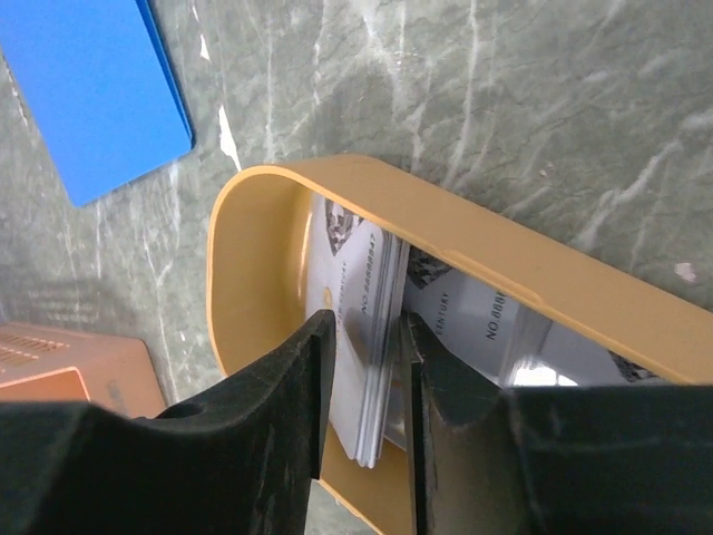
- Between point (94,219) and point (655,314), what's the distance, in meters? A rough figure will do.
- The distance is about 0.33 metres.
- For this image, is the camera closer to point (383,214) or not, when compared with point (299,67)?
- yes
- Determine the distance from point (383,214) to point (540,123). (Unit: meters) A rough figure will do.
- Roughly 0.05 metres in a straight line.
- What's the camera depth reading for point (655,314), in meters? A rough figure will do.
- Close to 0.10 metres.
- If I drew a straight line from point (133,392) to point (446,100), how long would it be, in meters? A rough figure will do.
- Around 0.29 metres.
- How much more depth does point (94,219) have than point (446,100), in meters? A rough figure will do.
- It's 0.19 metres deeper.
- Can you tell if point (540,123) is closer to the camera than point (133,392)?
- yes
